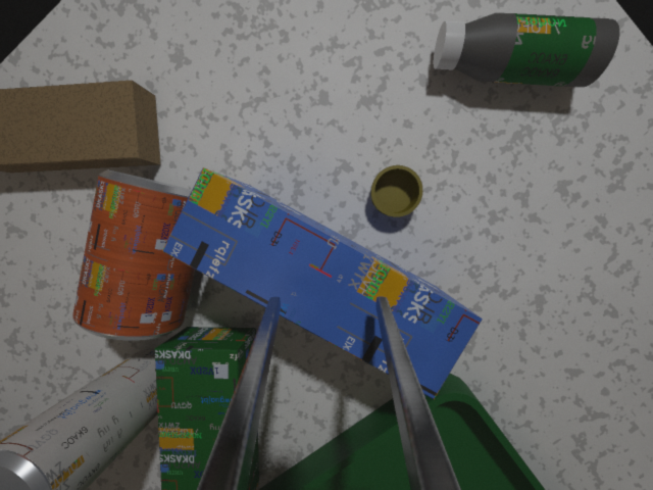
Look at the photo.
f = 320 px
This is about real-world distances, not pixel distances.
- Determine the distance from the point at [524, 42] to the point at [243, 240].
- about 22.7 centimetres
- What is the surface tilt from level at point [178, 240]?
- about 0°
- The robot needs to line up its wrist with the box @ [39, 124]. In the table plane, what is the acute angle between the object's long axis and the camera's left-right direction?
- about 2°
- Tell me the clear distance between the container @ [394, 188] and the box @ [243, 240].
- about 3.1 centimetres
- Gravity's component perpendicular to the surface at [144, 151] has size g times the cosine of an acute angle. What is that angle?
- about 90°
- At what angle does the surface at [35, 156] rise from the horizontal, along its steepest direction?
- about 0°
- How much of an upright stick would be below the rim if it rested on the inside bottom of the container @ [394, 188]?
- about 2.0 centimetres
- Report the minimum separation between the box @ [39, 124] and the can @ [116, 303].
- about 1.1 centimetres
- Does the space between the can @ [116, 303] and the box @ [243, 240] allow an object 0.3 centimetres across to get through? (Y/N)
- Y
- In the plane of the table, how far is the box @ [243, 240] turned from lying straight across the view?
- about 28°
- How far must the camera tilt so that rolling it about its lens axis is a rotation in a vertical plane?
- about 85°
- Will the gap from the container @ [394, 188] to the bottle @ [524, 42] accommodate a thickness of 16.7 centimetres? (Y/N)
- N
